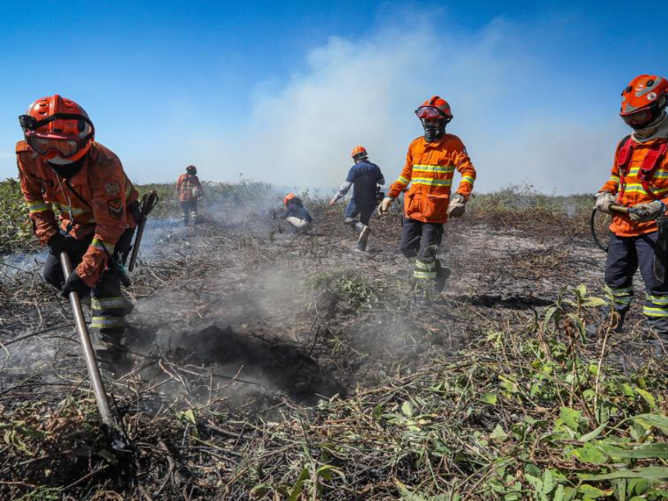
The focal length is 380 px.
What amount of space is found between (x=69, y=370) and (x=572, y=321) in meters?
3.09

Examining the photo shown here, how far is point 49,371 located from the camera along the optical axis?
2.59m

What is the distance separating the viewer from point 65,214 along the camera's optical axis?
295 cm

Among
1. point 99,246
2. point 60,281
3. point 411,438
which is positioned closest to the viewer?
point 411,438

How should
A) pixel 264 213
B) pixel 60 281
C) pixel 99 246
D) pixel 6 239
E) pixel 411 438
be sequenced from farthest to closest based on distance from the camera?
pixel 264 213 > pixel 6 239 > pixel 60 281 > pixel 99 246 > pixel 411 438

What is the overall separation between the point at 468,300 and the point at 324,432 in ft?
8.95

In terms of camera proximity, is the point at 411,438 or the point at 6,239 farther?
the point at 6,239

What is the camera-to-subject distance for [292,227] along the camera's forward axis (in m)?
9.50

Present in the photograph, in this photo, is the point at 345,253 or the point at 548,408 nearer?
the point at 548,408

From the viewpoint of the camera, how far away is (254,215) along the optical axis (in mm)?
11600

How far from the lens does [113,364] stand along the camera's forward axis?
2792mm

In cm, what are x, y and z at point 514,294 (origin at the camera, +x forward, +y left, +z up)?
(452, -209, -51)

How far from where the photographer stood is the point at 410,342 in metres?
3.19

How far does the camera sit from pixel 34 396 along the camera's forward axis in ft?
7.47

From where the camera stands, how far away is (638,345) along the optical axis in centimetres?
286

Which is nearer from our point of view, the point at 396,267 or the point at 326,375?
the point at 326,375

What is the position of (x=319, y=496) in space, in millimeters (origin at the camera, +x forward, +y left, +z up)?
(1504, 59, -962)

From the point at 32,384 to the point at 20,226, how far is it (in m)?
4.60

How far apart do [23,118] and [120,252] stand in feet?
3.73

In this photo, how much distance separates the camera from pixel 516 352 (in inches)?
90.7

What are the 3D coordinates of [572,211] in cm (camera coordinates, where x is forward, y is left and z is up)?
(1321, -806, 131)

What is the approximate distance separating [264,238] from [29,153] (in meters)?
5.56

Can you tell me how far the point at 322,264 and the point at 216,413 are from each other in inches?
152
